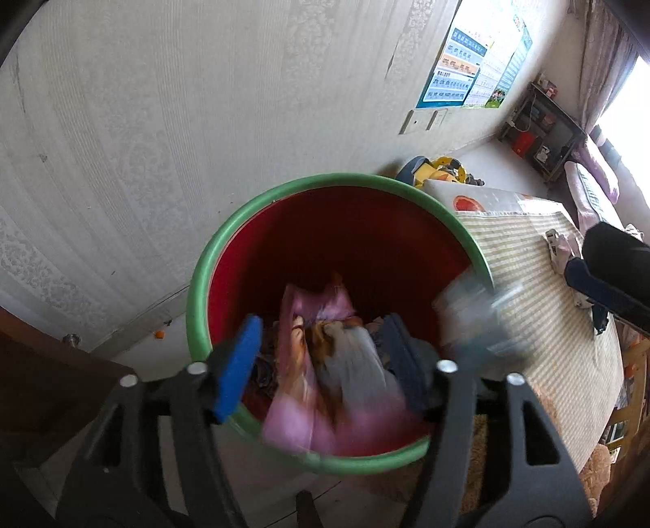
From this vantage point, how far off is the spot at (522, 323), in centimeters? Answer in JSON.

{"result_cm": 21.2}

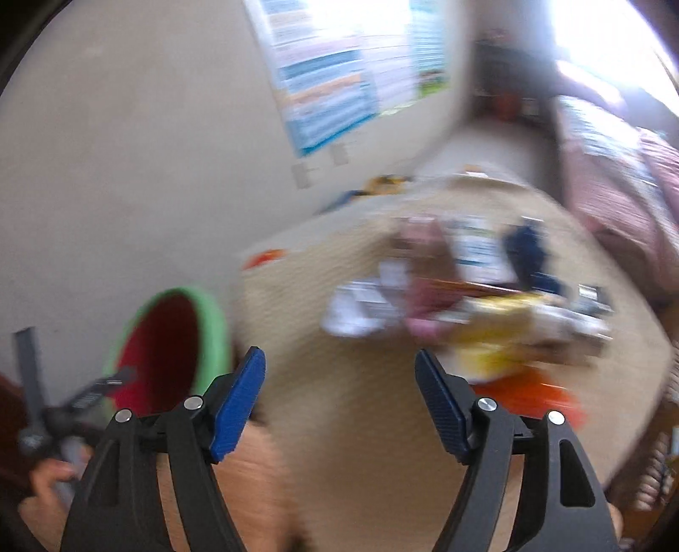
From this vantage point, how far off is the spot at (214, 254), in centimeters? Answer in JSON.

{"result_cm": 62.3}

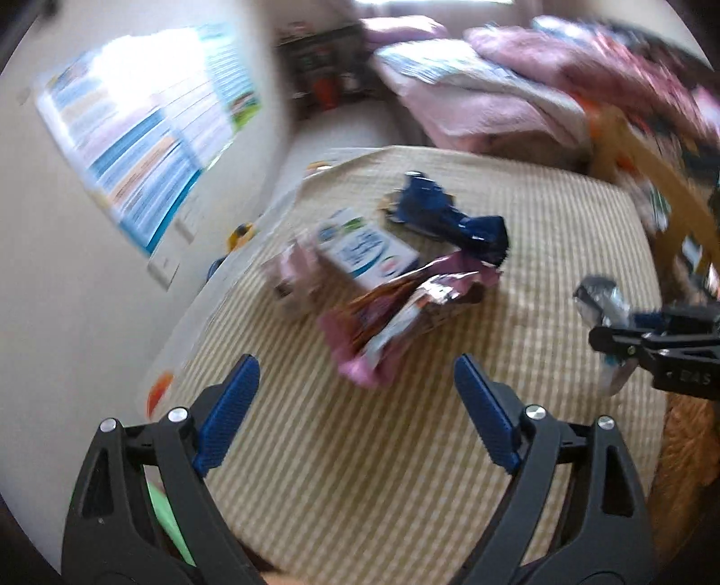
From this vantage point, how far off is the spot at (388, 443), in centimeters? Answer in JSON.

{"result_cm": 17.7}

